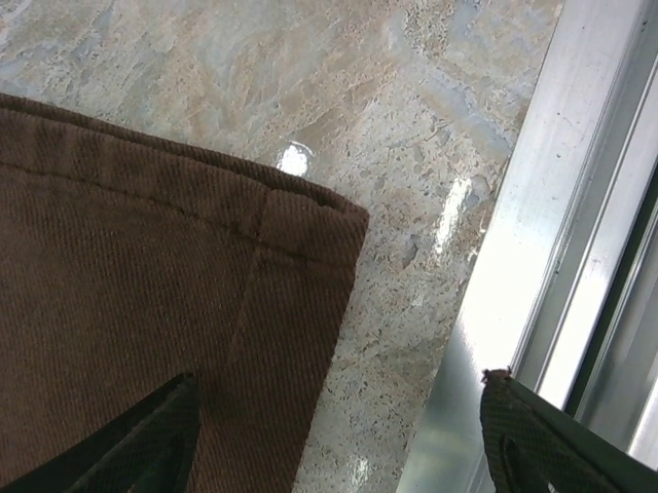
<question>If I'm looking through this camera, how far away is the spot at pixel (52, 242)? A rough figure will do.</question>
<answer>10 cm or so.</answer>
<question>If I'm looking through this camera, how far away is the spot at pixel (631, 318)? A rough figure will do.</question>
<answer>12 cm or so.</answer>
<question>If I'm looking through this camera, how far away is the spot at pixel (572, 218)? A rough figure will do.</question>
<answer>11 cm or so.</answer>
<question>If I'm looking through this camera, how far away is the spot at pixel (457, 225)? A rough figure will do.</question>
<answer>10 cm or so.</answer>
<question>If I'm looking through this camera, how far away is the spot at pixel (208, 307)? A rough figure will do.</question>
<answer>10 cm or so.</answer>
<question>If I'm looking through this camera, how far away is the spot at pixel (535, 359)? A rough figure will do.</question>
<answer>12 cm or so.</answer>
